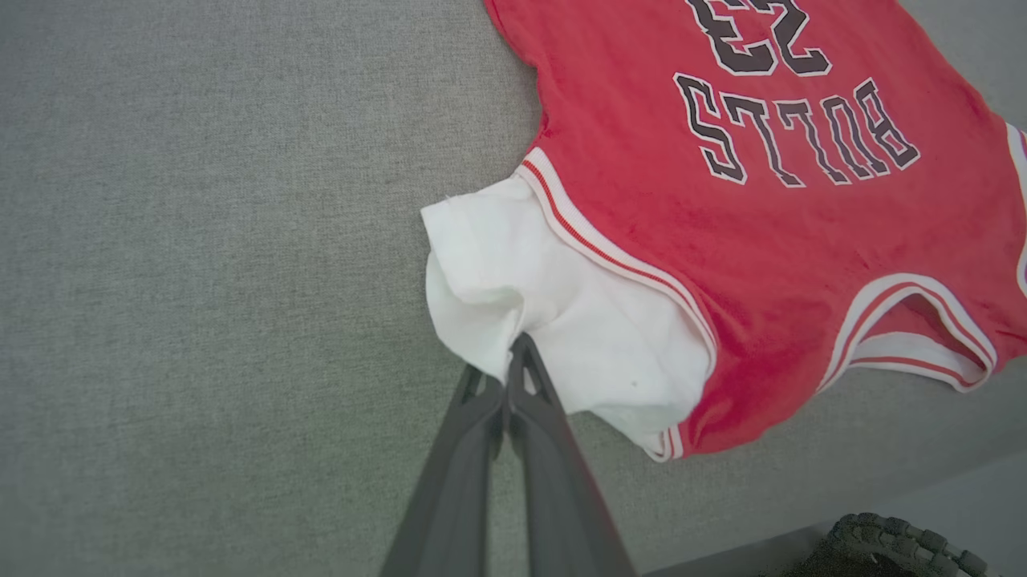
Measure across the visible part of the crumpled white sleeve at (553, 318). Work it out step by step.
Real size ≈ 12.1 cm
Edge pixels: (421, 211), (679, 421)
Apparent size = √((679 − 421)² + (421 − 211)²) = 333 px
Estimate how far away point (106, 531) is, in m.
0.14
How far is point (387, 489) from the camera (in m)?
0.15
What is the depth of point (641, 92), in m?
0.20
